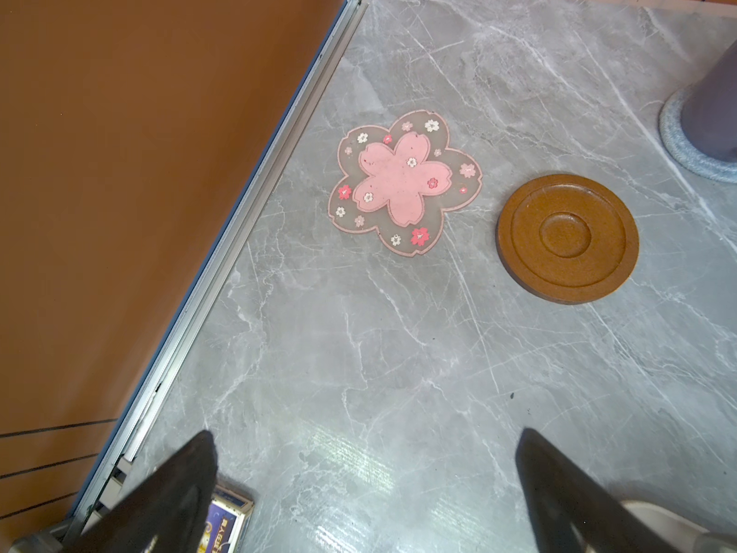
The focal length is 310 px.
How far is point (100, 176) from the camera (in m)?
0.251
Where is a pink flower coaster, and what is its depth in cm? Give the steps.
Position in the image: (410, 179)
Opposite edges: (352, 232), (447, 124)
Size in the image = √((447 − 352)² + (232 − 124)²) = 144 px
Actual size ≈ 14.7 cm
Distance from the camera = focal length × actual size ÷ size in the image = 310 × 14.7 ÷ 144 = 31.6 cm
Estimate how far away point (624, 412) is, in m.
0.231
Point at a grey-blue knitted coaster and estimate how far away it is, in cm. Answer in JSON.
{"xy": [723, 171], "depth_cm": 26.2}
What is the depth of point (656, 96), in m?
0.298
